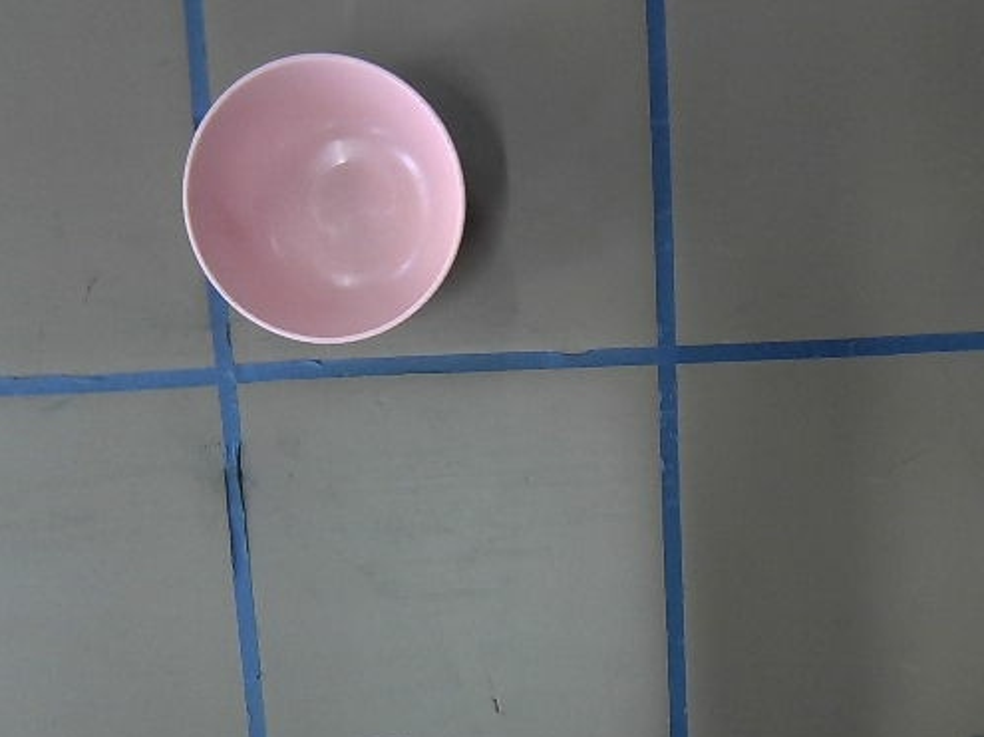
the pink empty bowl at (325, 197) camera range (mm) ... 481
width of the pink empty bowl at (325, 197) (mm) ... 135
